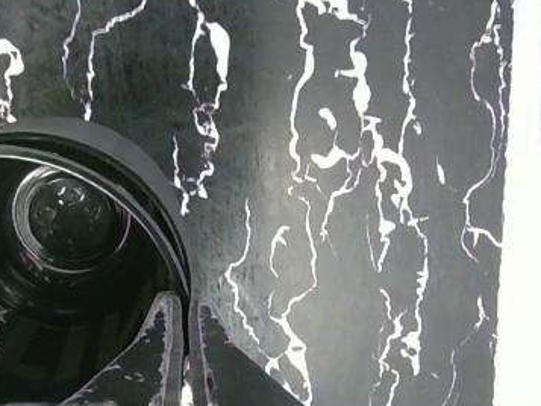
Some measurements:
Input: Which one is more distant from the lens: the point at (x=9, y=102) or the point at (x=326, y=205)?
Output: the point at (x=326, y=205)
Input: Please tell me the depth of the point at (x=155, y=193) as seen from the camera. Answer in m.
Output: 0.153 m
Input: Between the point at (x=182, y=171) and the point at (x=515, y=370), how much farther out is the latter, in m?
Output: 0.069 m
